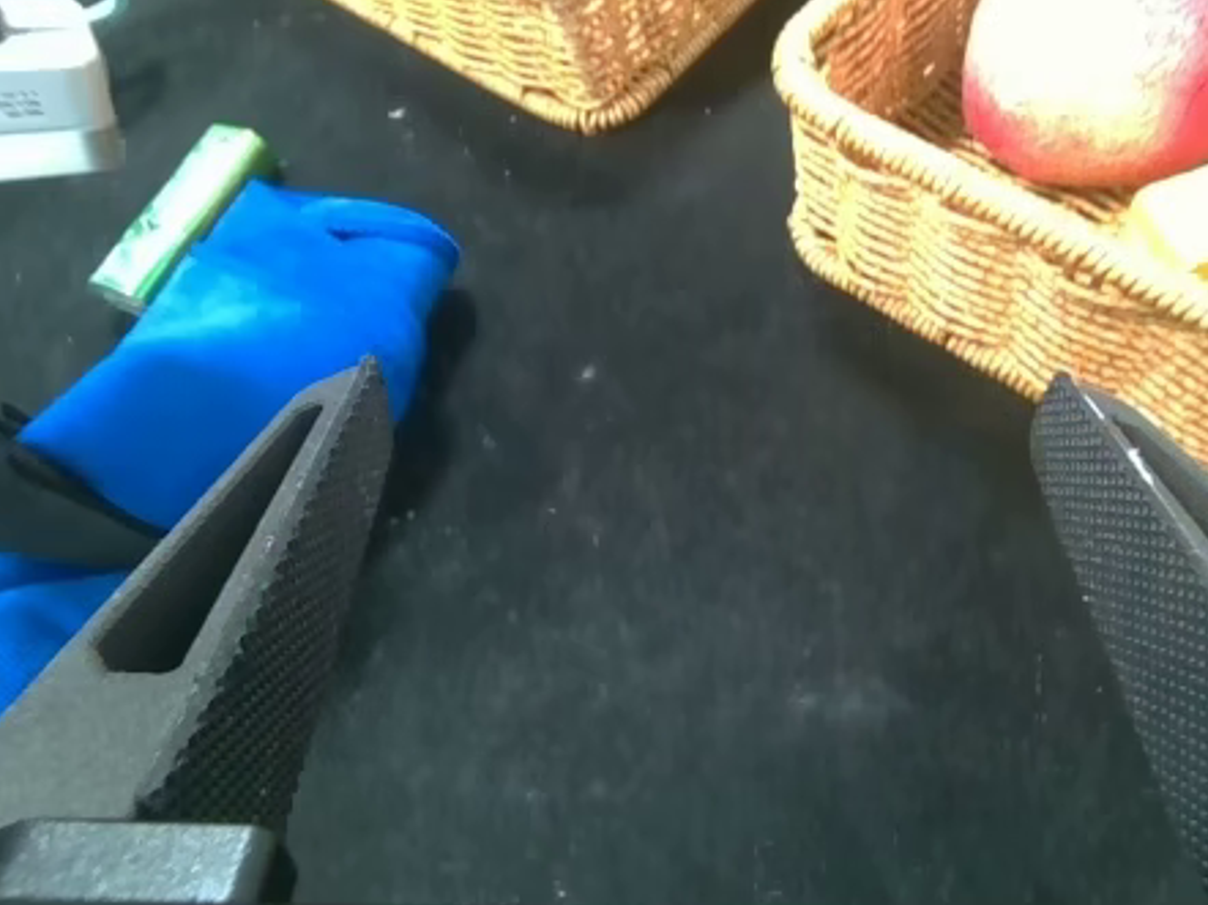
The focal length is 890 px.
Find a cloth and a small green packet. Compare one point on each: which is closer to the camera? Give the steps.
Cloth: at (187, 351), depth ≈ 24.7 cm
Small green packet: at (181, 209), depth ≈ 33.3 cm
Comparison: 24.7 < 33.3
Answer: cloth
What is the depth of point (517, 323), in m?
0.296
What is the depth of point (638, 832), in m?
0.216
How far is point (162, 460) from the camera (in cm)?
24.4
